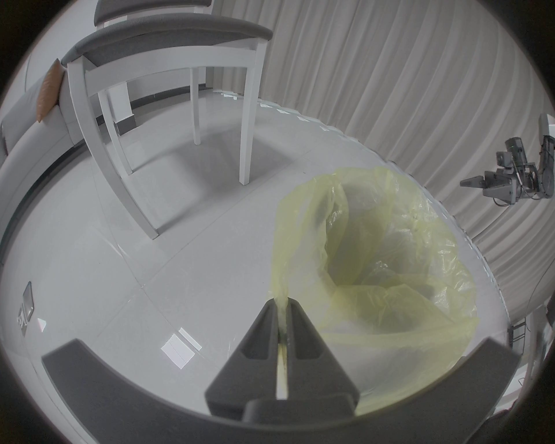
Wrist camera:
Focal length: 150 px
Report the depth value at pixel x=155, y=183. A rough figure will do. 44 cm.
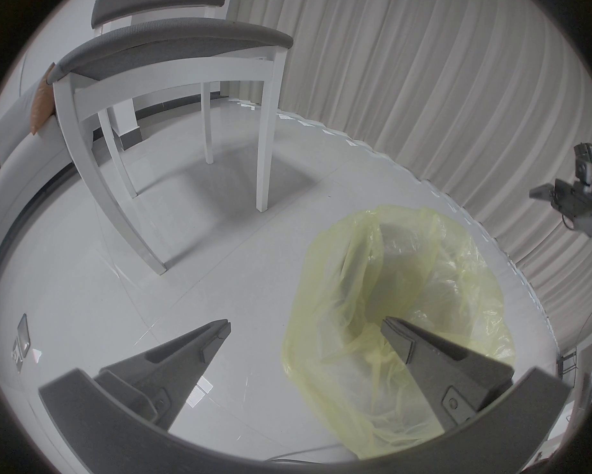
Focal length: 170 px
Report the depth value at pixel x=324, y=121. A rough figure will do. 121 cm.
